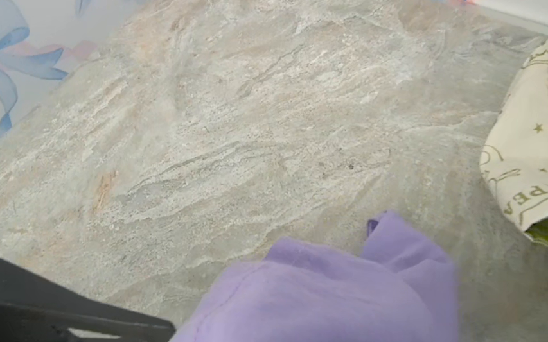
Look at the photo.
How far is the point at (349, 36) from where the picture was taken in cm? Roughly is fine.

52

How far into the scene is the point at (101, 140), counting from the camera in cm? Roughly is fine.

51

Tell me the distance from the camera to the point at (185, 180). Use cm. Roughly is fine.

45

The point at (278, 192) — depth in cm? Roughly is fine.

42

What's the distance from my viewpoint to the point at (48, 196) in cm? Roughly is fine.

48

What distance separates the point at (257, 189) from the camera in cm? Roughly is fine.

43

